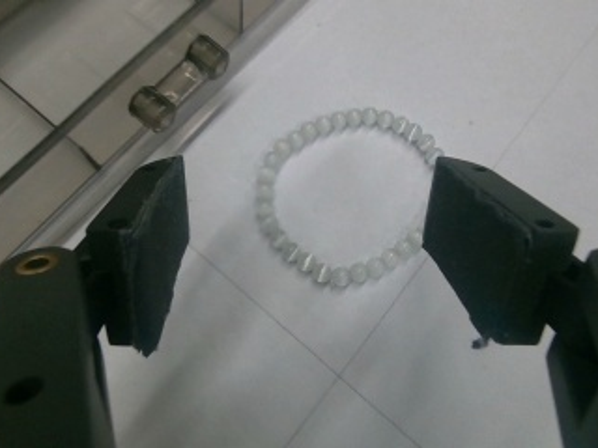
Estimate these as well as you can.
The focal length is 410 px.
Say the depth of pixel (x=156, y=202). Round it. 8 centimeters
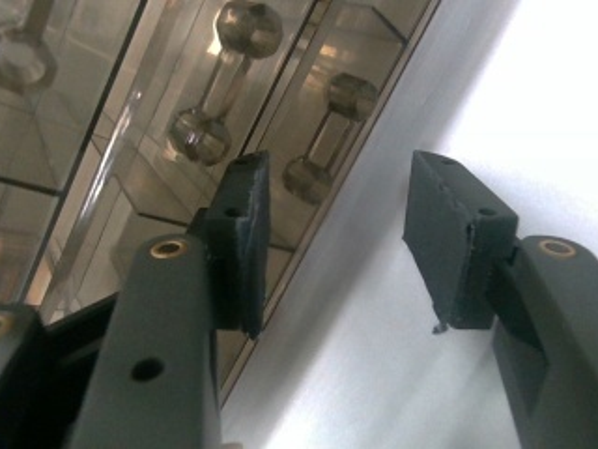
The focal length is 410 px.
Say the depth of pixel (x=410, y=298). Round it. 10 centimeters
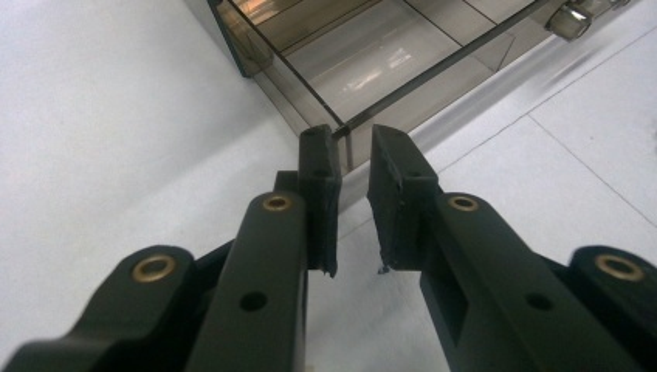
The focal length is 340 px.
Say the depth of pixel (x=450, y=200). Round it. 7 centimeters
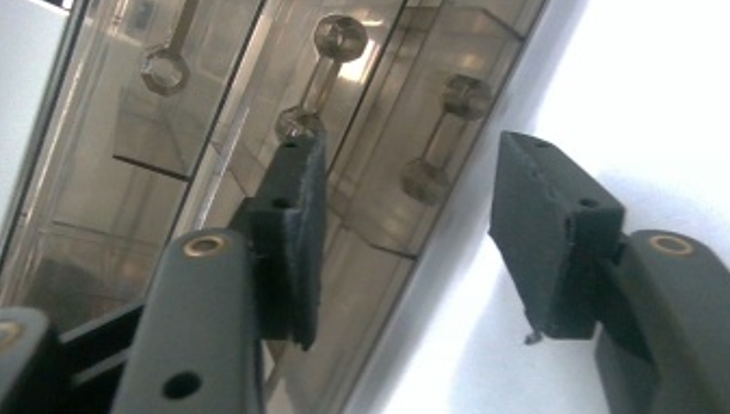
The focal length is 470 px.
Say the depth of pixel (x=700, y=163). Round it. 9 centimeters
